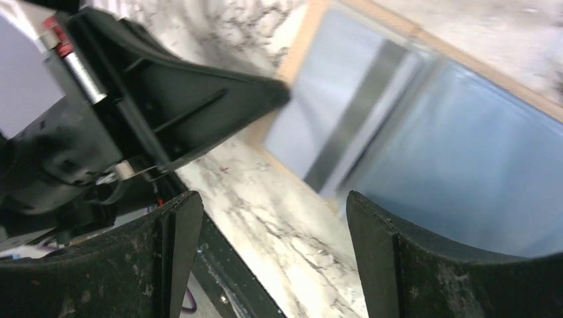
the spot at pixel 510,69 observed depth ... 10 cm
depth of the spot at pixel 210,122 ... 17 cm
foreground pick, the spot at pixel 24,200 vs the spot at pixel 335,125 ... The spot at pixel 335,125
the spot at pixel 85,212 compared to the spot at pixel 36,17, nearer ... The spot at pixel 36,17
